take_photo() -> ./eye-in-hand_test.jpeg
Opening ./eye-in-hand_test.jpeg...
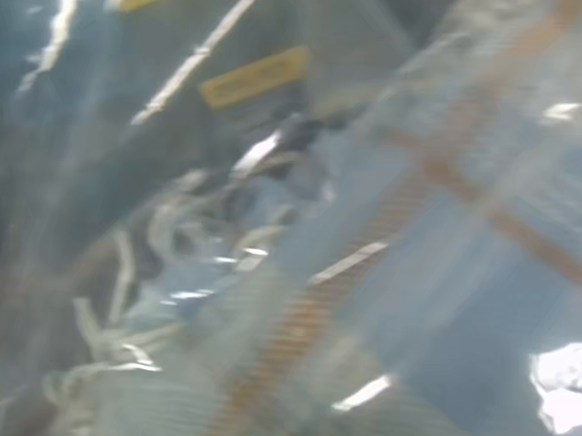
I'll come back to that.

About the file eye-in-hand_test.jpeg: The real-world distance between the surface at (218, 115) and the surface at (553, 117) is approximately 14.3 cm.
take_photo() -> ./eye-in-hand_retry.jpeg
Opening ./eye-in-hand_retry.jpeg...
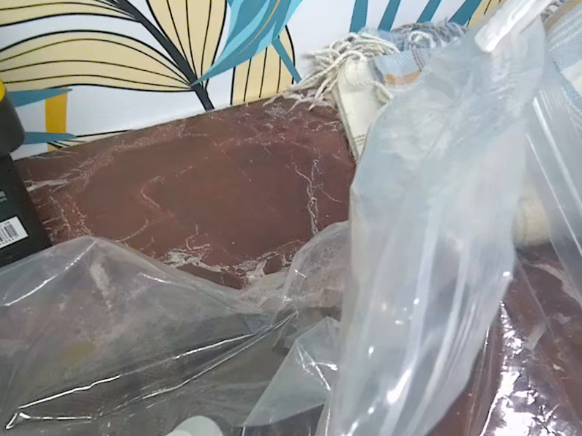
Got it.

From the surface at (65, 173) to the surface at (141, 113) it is 10.8 cm.
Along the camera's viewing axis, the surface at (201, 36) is 52.1 cm out.
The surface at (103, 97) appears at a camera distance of 51.1 cm.
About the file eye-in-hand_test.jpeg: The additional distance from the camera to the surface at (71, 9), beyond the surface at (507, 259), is 5.9 cm.
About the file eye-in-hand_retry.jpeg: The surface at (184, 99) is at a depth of 54.9 cm.
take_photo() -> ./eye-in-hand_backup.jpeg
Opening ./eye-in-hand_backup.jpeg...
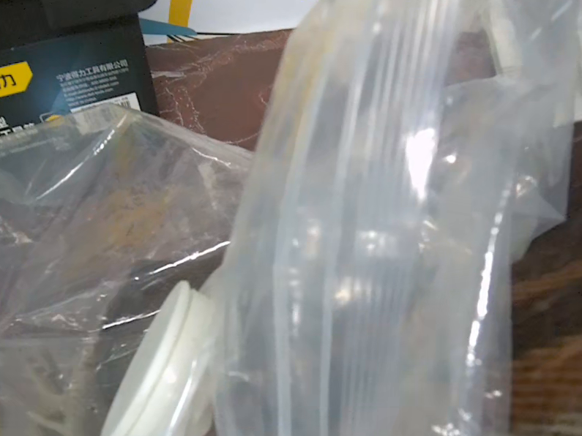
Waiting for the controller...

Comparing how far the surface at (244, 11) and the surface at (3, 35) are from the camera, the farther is the surface at (244, 11).
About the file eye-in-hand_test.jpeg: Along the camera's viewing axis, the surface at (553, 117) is 15.0 cm out.
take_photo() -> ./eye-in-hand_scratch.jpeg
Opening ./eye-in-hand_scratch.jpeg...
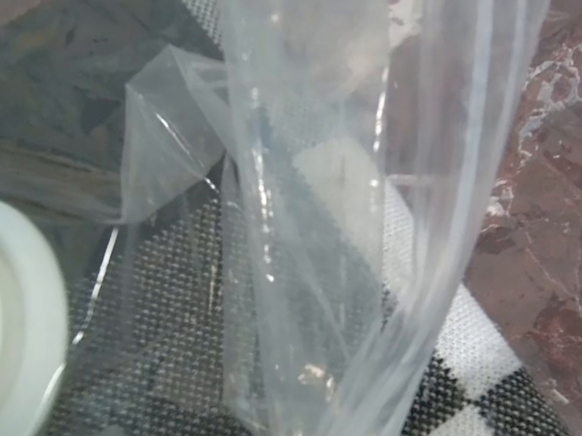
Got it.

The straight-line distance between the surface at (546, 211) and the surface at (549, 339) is 4.0 cm.
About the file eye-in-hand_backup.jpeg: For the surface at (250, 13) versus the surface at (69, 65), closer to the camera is the surface at (69, 65).
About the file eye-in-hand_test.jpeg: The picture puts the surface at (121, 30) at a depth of 20.4 cm.
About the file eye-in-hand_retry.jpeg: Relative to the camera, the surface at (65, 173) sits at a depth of 46.4 cm.
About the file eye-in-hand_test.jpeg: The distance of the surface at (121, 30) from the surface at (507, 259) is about 16.2 cm.
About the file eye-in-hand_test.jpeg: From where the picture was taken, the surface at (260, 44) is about 22.1 cm away.
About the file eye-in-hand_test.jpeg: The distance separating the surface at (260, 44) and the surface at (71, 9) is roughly 7.2 cm.
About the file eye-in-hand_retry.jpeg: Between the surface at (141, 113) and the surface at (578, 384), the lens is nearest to the surface at (578, 384).
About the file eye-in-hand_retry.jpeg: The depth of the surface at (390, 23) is 61.0 cm.
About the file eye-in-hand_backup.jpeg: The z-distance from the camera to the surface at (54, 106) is 32.3 cm.
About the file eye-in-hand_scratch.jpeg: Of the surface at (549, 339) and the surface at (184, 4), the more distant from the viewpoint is the surface at (184, 4).
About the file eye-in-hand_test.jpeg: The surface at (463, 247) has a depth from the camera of 14.6 cm.
